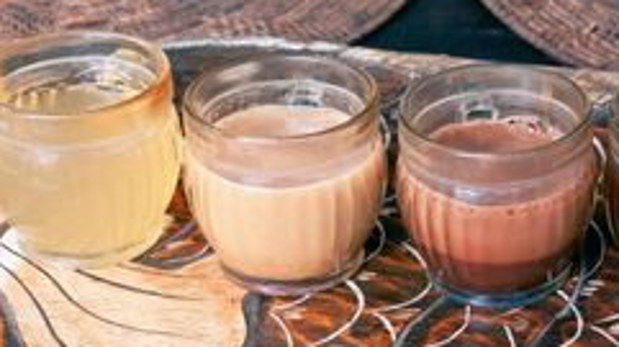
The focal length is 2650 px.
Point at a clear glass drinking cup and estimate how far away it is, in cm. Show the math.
Location: (496, 178)
Opposite edges: (489, 65), (504, 304)
Size in pixels = √((504 − 489)² + (304 − 65)²) = 239 px
Real size ≈ 7.2 cm
Depth = focal length × real size / size in pixels = 2650 × 7.2 / 239 = 79.8 cm
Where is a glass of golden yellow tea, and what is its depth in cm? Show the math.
Location: (80, 145)
Opposite edges: (62, 34), (101, 266)
Size in pixels = √((101 − 62)² + (266 − 34)²) = 235 px
Real size ≈ 7.3 cm
Depth = focal length × real size / size in pixels = 2650 × 7.3 / 235 = 82.3 cm
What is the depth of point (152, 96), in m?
0.811
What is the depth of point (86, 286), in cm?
82.4
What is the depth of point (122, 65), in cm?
84.3
